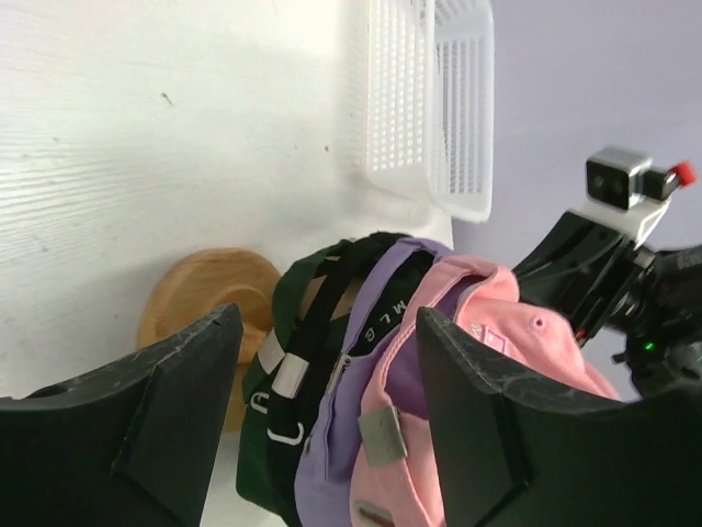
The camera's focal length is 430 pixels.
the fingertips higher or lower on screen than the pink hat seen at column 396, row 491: higher
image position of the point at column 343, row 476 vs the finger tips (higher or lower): lower
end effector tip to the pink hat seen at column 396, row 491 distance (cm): 7.4
